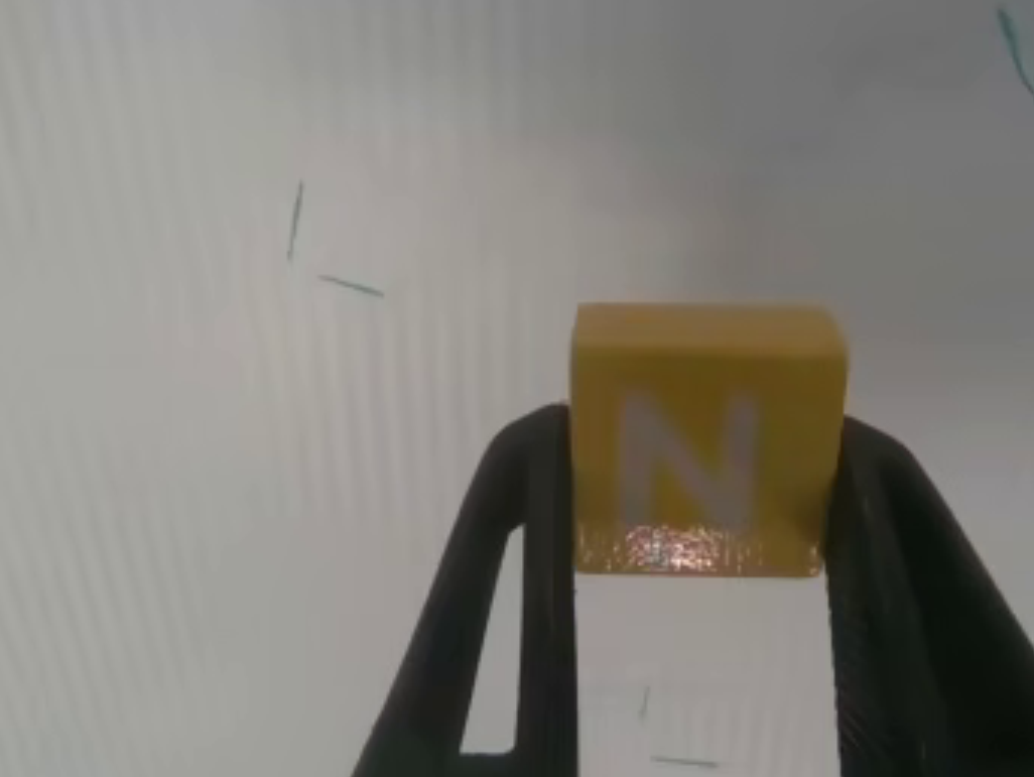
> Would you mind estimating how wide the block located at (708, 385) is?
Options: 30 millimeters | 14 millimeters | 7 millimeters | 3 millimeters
30 millimeters
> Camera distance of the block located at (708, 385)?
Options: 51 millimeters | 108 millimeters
108 millimeters
